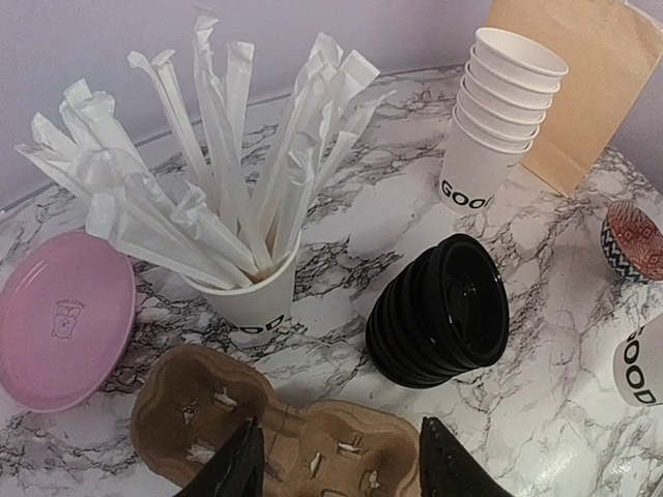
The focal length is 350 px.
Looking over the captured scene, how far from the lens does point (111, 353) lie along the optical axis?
0.262 meters

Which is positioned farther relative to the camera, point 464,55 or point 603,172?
point 464,55

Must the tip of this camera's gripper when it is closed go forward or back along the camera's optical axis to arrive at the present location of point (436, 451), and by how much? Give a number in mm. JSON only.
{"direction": "back", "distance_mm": 19}

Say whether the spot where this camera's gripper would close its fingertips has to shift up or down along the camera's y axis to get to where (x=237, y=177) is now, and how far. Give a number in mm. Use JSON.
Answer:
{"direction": "up", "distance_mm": 92}

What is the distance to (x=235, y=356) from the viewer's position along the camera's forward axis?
0.938ft

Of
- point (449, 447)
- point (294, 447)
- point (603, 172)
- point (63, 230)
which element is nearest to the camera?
point (449, 447)

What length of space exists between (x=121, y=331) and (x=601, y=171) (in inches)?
27.73

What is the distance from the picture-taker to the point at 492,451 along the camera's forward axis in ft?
0.811

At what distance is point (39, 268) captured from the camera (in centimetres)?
29.9

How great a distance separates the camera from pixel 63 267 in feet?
1.013

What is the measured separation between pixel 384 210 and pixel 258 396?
0.237 meters

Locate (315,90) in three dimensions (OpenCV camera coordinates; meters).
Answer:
(-0.010, -0.071, 0.138)

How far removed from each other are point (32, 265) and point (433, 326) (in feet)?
1.364

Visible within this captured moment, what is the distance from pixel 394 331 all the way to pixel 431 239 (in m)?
0.163

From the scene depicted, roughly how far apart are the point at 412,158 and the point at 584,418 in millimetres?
364

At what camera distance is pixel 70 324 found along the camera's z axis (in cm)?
27.9

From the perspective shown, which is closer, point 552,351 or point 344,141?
point 344,141

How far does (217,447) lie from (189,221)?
0.214 metres

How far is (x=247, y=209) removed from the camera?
18.0 centimetres

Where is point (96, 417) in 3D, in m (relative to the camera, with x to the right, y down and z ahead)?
(-0.218, 0.146, 0.240)

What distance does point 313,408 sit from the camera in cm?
22.7

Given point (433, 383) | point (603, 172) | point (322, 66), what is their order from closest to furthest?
point (322, 66) < point (433, 383) < point (603, 172)

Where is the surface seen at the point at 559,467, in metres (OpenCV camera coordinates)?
(0.203, 0.194, 0.235)

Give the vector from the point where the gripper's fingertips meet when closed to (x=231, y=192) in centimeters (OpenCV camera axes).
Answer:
(-5.6, -8.6, 7.9)

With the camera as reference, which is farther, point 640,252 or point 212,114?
point 640,252

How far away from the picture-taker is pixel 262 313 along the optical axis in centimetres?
24.2

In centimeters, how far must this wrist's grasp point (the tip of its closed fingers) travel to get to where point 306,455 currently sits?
16.3
